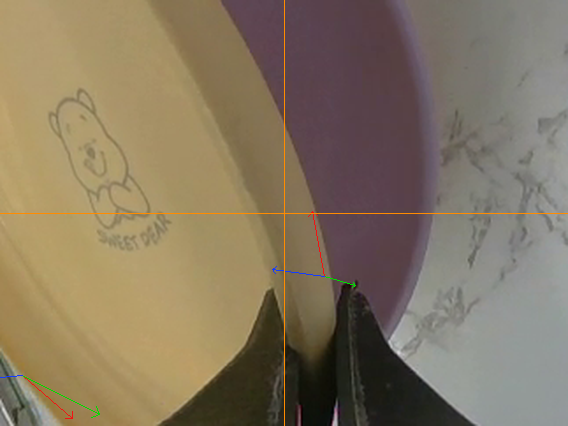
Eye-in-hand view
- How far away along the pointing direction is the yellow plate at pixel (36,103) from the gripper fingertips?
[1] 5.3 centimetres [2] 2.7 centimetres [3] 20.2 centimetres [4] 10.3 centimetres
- 1
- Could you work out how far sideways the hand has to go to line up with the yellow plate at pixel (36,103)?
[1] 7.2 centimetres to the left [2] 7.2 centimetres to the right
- 1
